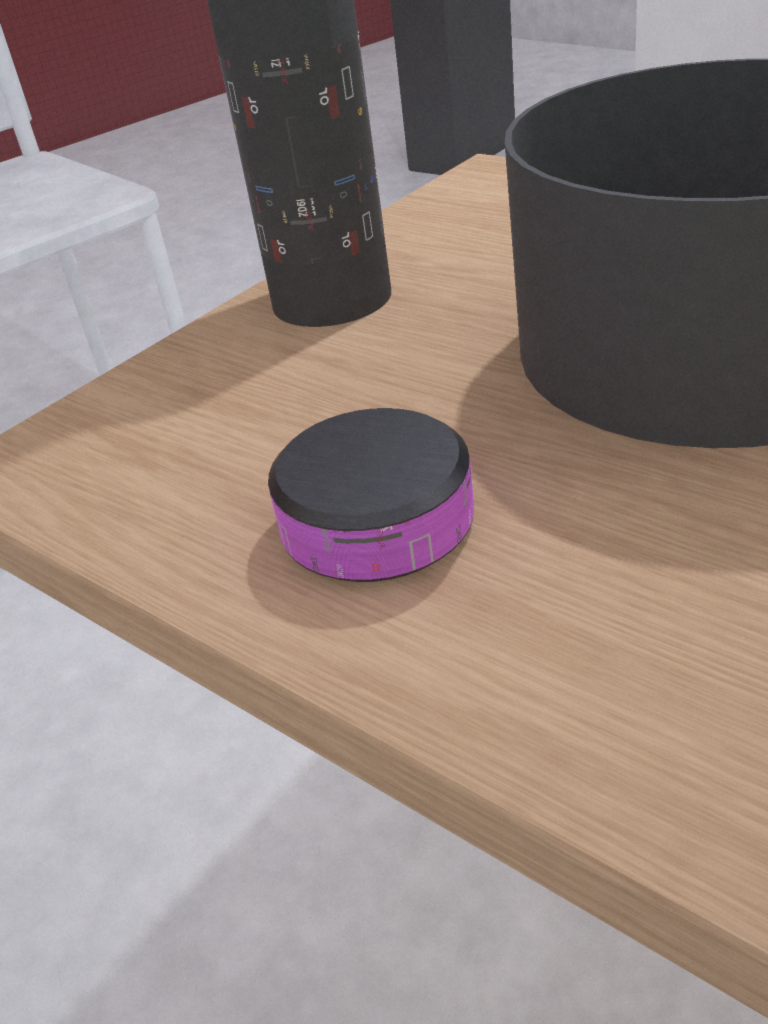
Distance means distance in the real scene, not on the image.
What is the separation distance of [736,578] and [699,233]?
13.5 cm

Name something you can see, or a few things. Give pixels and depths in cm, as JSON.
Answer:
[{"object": "can", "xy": [372, 494], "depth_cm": 38.3}]

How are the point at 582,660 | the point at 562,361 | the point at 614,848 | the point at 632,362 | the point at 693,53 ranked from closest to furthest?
1. the point at 614,848
2. the point at 582,660
3. the point at 632,362
4. the point at 562,361
5. the point at 693,53

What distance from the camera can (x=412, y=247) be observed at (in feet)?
2.17

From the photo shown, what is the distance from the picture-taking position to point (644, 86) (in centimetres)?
52.3

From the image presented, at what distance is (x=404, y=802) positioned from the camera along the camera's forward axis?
13.42 inches

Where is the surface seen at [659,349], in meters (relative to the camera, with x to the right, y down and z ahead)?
(0.118, -0.070, 0.417)

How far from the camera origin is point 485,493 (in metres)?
0.43

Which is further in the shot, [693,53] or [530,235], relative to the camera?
[693,53]

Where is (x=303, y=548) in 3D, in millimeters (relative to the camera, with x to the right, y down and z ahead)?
(-33, 15, 393)

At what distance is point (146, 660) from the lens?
130.7 cm

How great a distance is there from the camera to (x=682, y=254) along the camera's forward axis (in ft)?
1.27

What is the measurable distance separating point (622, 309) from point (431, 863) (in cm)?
75.3

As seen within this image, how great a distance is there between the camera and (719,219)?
373mm

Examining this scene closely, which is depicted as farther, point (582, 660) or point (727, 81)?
point (727, 81)

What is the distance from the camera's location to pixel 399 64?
255.6 centimetres

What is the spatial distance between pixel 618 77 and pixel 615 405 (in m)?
0.20

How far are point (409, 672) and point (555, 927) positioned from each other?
70.1 centimetres
